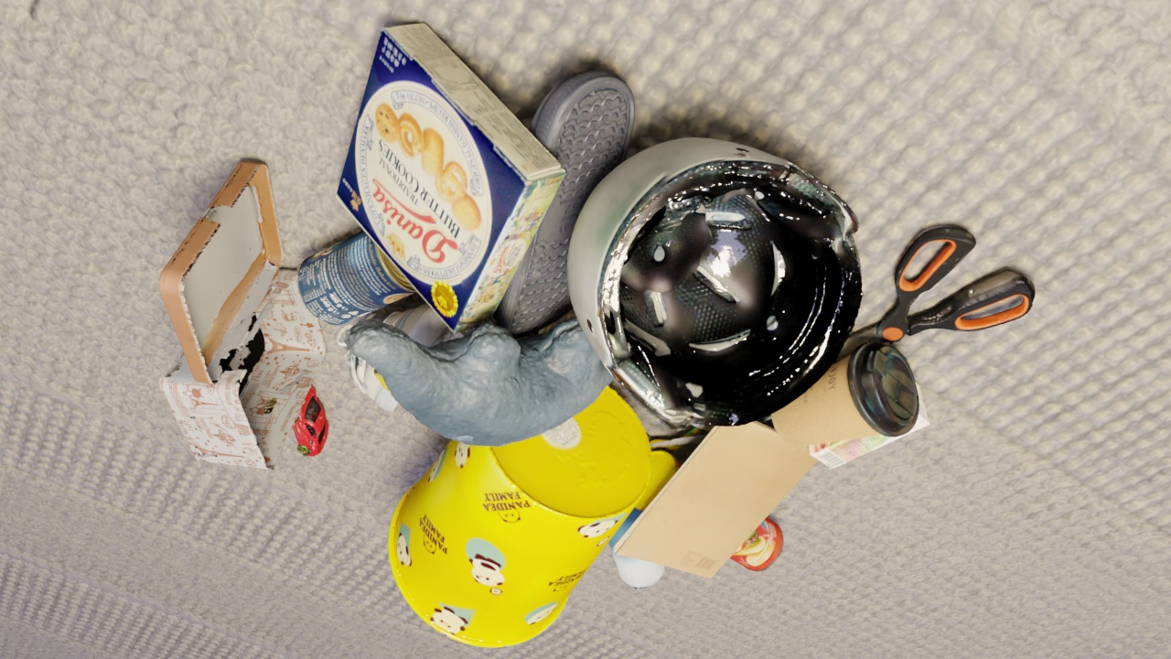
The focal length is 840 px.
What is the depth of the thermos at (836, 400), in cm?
83.3
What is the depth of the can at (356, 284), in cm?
81.0
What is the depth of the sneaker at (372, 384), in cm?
84.3
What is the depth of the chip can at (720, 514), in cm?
99.5
